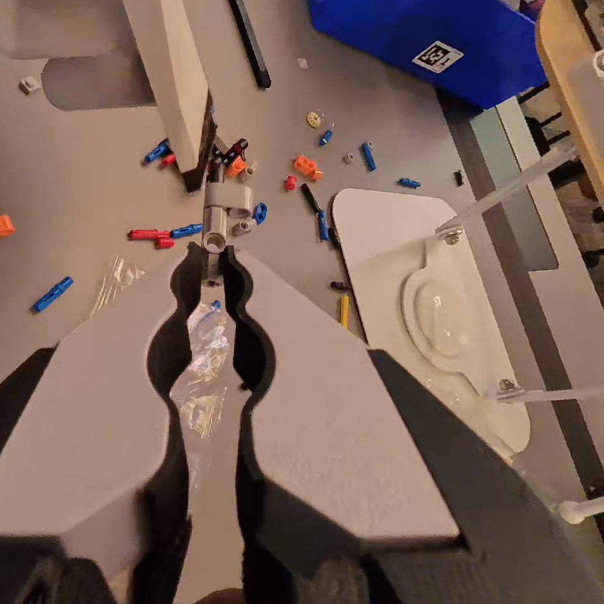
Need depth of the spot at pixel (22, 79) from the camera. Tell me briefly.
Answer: About 26cm from the camera.
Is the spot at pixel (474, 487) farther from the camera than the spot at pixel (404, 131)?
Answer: no
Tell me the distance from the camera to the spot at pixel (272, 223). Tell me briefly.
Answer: Approximately 36cm.
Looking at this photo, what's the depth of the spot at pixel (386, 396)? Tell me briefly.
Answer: Estimated at 9cm.
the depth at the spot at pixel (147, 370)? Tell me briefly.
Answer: 9cm.
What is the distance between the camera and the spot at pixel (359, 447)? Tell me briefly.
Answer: The spot at pixel (359, 447) sits about 8cm away.
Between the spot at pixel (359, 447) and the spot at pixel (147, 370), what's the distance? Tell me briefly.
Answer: My estimate is 4cm.
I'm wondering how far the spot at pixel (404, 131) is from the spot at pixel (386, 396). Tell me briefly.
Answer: Best guess: 46cm.
